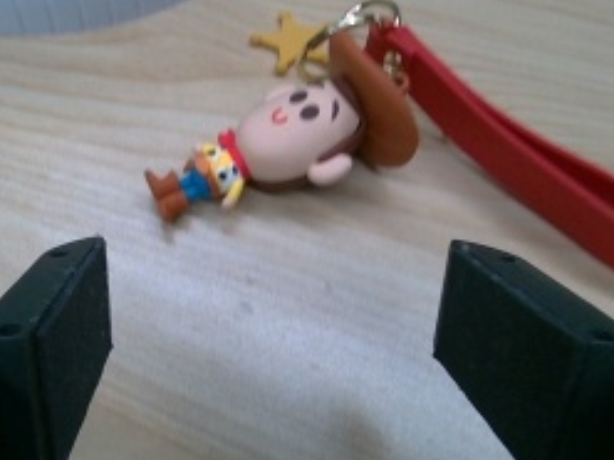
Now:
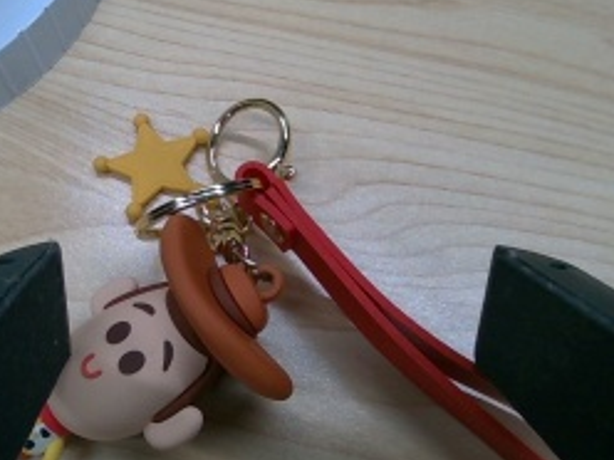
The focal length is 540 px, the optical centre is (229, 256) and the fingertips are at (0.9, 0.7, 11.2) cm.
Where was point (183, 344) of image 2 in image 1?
[345, 105]
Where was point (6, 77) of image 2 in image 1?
out of view
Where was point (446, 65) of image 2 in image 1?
[508, 3]
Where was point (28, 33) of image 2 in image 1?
out of view
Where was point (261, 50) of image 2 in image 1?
out of view
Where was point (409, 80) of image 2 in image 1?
[481, 10]
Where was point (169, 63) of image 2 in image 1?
out of view
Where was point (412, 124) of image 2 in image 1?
[484, 36]
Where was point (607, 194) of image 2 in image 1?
out of view
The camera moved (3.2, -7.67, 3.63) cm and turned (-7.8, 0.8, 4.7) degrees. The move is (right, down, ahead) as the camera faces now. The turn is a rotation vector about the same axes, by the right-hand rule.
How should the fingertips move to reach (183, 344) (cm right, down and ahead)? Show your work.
Same point in image 1: (345, 105)
Lens distortion: small
With the camera's turn undone = (345, 105) rotated by (7.8, -0.8, -4.7) degrees = (326, 13)
Shift in y = 13 − 344 = -331 px
Pixels from centre = 13 − 256 = -243 px
Depth = (focal length × move down − pixels from centre × move ahead) / shift = (540 × (-7.67) − (-243) × 3.63) / (-331) = (-4141.8 − (-882.09)) / (-331) = -3259.71 / (-331) = 9.8 cm
Right of the camera = (x − centre x) × depth / focal length = (183 − 229) × 9.8 / 540 = -0.8 cm
Down from the camera = (y − centre y) × depth / focal length = (344 − 256) × 9.8 / 540 = 1.6 cm
Offset = (right, down, depth) − fingertips = (-0.8, 1.6, 9.8) − (0.9, 0.7, 11.2) = (-1.7, 0.9, -1.4) cm
Would the fingertips close on that exact spot? yes
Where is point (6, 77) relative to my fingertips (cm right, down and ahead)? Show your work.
Same point in image 1: out of view, so can't triangulate
Estimated depth ≈ 14.2 cm
Right of the camera = (x − centre x) × depth / focal length = (6 − 229) × 14.2 / 540 = -5.9 cm
Down from the camera = (y − centre y) × depth / focal length = (77 − 256) × 14.2 / 540 = -4.7 cm
Offset = (right, down, depth) − fingertips = (-5.9, -4.7, 14.2) − (0.9, 0.7, 11.2) = (-6.8, -5.4, 3.0) cm
Would the fingertips close on that exact spot? no
